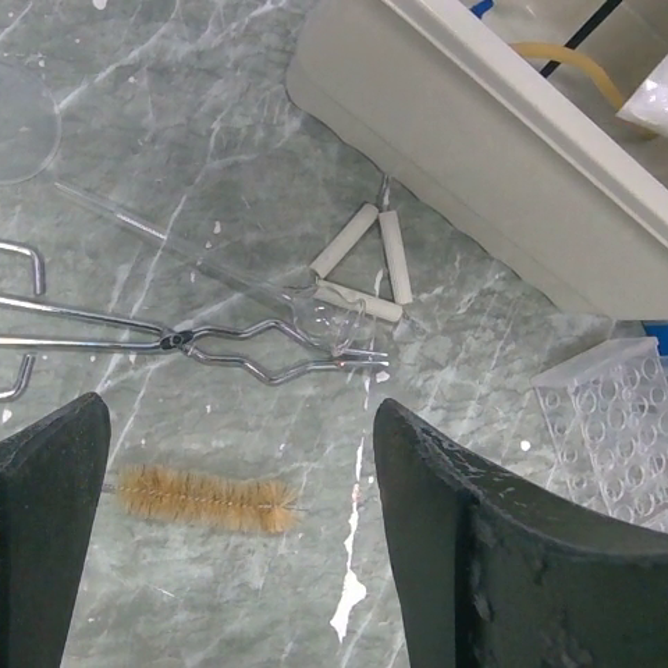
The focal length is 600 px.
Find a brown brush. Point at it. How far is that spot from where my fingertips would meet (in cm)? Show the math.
Where the fingertips would meet: at (239, 408), depth ≈ 14.9 cm
Brown brush: at (169, 494), depth ≈ 29.8 cm
Ahead = object depth - fingertip depth = 29.8 - 14.9 = 14.9 cm
Right of the fingertips ≈ -4.1 cm
Down from the fingertips ≈ 6.0 cm
Total distance = √(ahead² + right² + down²) = √(14.9² + (-4.1)² + 6.0²) = 16.6 cm
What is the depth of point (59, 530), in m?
0.113
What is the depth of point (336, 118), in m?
0.327
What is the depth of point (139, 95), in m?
0.319
